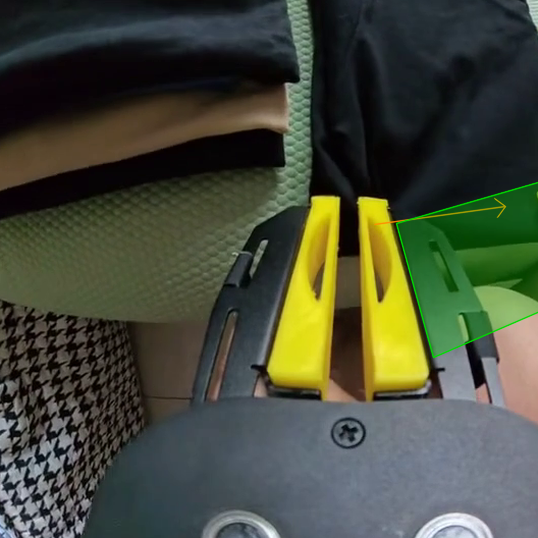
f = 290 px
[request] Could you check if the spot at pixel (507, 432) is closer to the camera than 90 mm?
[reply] Yes
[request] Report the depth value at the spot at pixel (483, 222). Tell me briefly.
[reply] It's 200 mm away.
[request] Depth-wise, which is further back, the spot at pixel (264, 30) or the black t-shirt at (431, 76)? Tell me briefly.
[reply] The black t-shirt at (431, 76) is the farther one.
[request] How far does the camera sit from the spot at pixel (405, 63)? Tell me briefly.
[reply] Estimated at 186 mm.
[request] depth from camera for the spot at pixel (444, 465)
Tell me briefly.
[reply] About 43 mm from the camera.
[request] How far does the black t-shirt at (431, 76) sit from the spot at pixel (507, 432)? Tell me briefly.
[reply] Roughly 271 mm.
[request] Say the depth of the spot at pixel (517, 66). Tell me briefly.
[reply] 177 mm.
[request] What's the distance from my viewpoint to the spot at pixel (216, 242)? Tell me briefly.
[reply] The camera is 222 mm from the spot at pixel (216, 242).
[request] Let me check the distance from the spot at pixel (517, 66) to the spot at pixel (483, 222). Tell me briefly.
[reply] It's about 203 mm.
